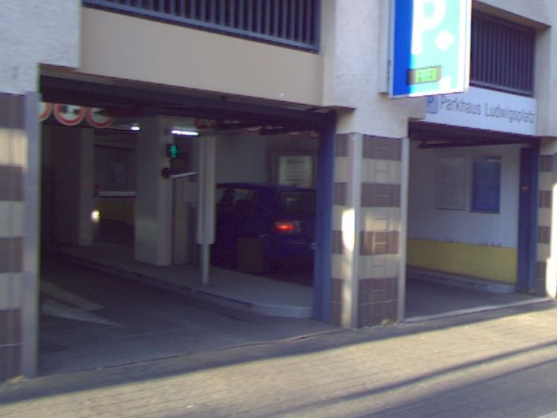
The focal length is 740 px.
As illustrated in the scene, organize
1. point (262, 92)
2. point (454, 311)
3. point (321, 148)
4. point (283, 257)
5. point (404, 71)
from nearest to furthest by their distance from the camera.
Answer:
point (262, 92) < point (404, 71) < point (321, 148) < point (454, 311) < point (283, 257)

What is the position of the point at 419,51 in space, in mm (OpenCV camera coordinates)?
(1443, -1554, 7449)

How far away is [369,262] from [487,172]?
14.5 ft

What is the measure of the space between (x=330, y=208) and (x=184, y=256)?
4507 mm

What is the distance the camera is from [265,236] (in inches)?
457

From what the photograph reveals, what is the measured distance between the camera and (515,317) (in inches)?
330

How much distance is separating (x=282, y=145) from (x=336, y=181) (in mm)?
7722

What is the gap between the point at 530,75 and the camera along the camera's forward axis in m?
10.0

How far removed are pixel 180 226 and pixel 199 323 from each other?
4030 mm

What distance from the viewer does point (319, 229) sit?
8.26 m

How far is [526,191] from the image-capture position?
34.8ft

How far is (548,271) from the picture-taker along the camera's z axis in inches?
404

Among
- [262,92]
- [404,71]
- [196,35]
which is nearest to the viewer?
[196,35]

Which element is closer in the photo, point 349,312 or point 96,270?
point 349,312

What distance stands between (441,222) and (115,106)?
20.2ft

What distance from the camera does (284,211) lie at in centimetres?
1158

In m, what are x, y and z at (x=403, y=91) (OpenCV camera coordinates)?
(1.31, -1.19, 7.65)

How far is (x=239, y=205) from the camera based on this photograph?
40.3 ft

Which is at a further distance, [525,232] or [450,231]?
[450,231]

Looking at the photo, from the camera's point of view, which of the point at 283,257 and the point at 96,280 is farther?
the point at 283,257

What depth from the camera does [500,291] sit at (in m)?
10.4

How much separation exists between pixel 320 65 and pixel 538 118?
4.02 m

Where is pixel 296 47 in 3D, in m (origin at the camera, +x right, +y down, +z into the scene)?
(0.20, -1.54, 7.39)
